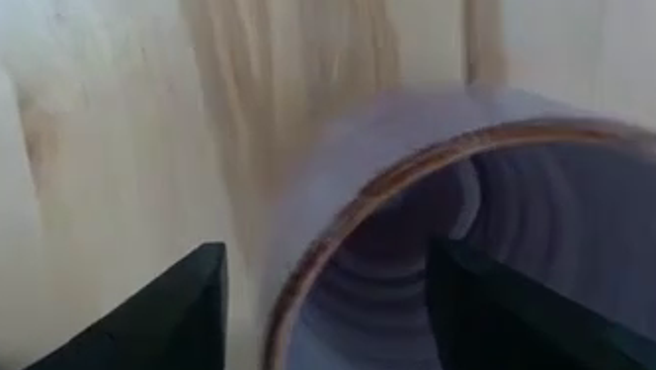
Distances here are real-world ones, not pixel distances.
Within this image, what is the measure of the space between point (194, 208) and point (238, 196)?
1.5 centimetres

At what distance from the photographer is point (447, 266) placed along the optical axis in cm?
10.0

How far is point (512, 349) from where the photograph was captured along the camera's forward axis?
0.080m

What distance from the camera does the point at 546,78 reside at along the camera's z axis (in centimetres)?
21.3

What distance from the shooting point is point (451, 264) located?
3.86 inches

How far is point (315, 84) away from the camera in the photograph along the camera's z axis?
20.0cm

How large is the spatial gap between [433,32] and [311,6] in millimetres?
40

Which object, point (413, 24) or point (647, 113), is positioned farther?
point (647, 113)

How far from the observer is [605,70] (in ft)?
0.708

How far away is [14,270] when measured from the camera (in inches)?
7.92

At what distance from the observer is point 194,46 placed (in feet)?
0.625

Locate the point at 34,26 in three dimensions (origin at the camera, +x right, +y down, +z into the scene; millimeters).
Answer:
(-88, -47, 181)

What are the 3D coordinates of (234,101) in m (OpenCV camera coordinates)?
(-0.030, -0.026, 0.197)

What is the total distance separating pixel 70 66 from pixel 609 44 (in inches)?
6.72

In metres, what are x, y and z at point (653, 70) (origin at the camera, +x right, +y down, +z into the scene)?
(0.106, -0.038, 0.218)

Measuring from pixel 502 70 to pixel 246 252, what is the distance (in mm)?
102

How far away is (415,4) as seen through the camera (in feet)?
0.652

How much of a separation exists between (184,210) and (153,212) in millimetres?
10

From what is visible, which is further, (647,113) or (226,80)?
(647,113)

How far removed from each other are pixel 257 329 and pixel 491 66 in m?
0.117
